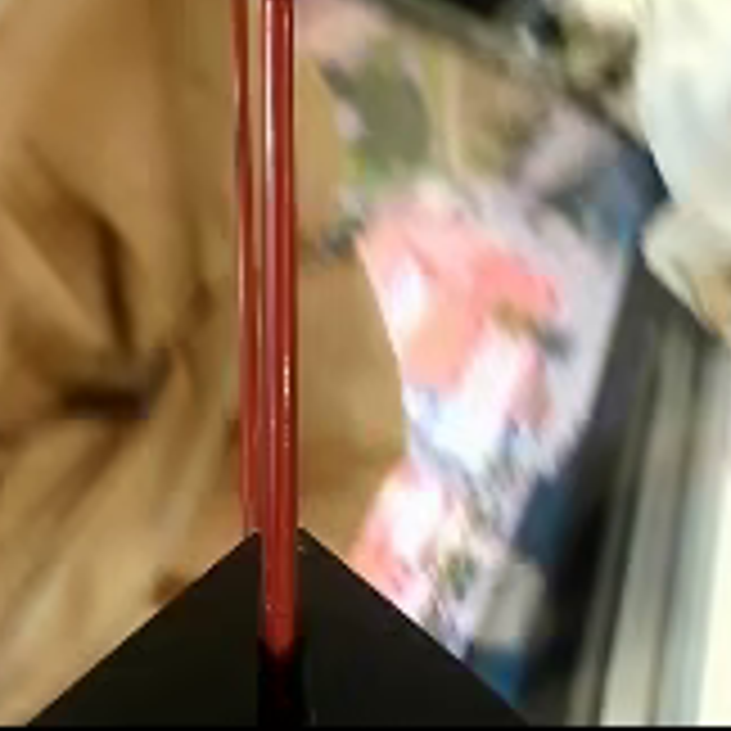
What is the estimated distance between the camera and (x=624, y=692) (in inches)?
23.40

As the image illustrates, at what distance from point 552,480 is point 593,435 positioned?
0.197 feet

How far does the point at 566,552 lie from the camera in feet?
2.13

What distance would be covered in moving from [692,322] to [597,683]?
36.7 centimetres

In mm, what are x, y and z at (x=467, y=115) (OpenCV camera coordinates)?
(89, -219, 951)

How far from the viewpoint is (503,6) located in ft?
3.69

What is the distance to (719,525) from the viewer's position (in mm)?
712

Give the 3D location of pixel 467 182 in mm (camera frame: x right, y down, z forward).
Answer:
(82, -148, 877)

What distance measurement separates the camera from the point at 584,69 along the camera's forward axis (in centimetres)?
107.1

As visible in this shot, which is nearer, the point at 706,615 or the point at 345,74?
the point at 706,615

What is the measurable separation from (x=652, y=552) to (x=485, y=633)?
145 mm

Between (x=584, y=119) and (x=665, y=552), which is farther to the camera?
(x=584, y=119)

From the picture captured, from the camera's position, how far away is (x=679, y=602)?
655 millimetres

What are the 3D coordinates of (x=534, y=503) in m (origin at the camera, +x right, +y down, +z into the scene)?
(0.104, 0.084, 0.668)

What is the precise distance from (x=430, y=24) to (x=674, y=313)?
38.0 centimetres

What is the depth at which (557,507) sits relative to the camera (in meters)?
0.67

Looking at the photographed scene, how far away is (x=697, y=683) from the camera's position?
2.022 ft

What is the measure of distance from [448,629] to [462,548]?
0.179ft

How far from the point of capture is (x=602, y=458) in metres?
0.72

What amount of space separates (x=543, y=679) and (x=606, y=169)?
0.54 metres

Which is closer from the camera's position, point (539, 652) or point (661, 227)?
point (539, 652)
